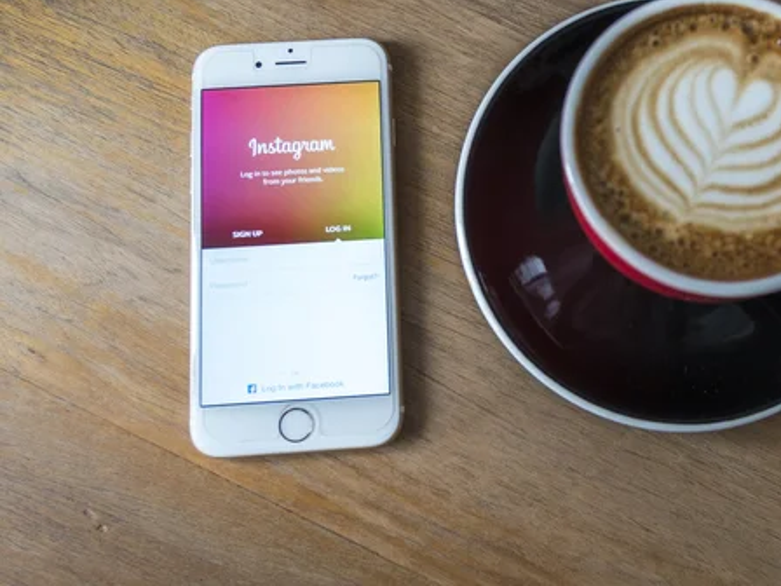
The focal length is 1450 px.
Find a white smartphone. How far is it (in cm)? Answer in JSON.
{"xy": [292, 248], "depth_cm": 50.6}
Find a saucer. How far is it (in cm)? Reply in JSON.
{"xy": [602, 304], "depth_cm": 47.0}
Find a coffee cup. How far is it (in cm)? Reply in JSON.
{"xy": [731, 152], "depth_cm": 42.2}
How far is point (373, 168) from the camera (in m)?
0.509
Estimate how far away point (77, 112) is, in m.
0.517
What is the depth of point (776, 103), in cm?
42.7
